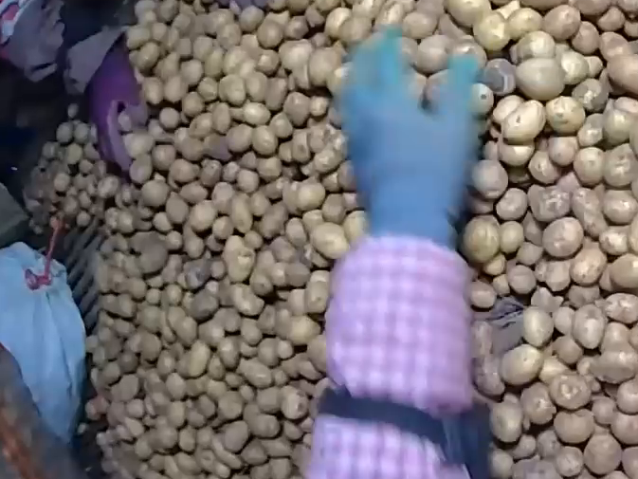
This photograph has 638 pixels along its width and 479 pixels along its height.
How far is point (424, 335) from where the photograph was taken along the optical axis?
33.3 centimetres

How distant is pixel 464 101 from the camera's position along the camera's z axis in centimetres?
39.1

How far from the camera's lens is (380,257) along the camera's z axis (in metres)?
0.348

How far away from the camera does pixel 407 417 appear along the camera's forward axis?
32.0 centimetres

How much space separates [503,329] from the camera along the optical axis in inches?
20.37

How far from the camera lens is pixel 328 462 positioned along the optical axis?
32.1 centimetres

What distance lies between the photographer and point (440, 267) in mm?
346
